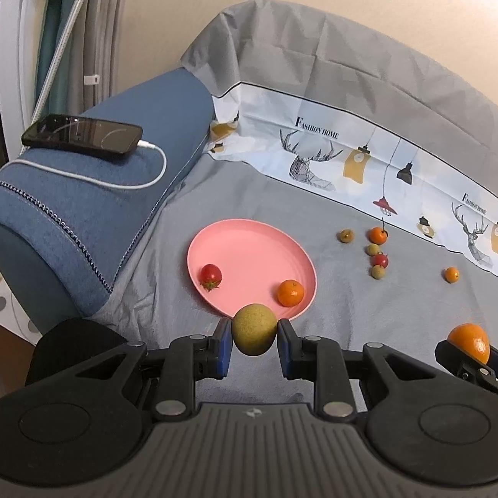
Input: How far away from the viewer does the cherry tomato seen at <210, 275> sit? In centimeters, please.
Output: 38.3 cm
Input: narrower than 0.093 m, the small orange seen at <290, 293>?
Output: yep
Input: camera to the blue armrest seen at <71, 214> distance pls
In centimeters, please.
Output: 23.9 cm
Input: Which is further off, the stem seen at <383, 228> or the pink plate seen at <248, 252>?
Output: the stem
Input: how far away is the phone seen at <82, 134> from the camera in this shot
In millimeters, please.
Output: 284 mm
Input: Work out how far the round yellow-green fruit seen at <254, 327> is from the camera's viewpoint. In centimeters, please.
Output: 13.2 cm
